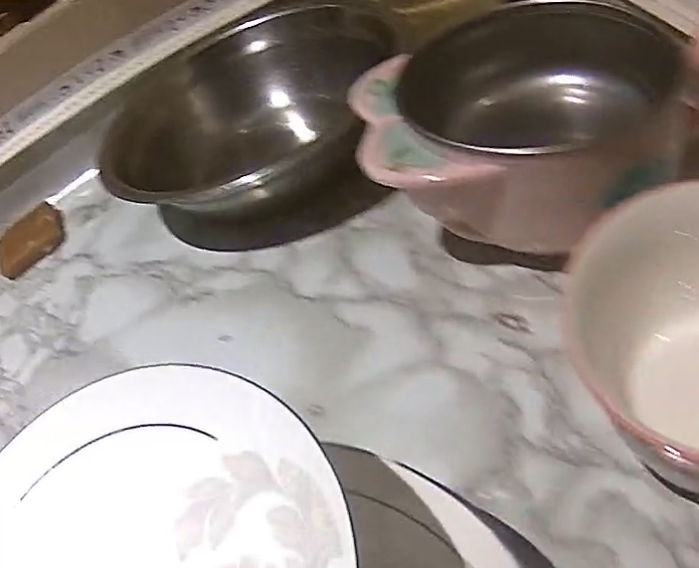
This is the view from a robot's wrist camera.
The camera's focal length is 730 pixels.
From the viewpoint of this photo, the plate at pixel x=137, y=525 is 0.183 meters away.
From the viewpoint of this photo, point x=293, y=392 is 0.320 meters away.
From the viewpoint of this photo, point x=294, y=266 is 0.376 meters away.
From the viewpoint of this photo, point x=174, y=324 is 0.379 meters away.
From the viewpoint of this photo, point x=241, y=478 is 0.175 meters away.
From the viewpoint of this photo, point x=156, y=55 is 0.493 meters away.
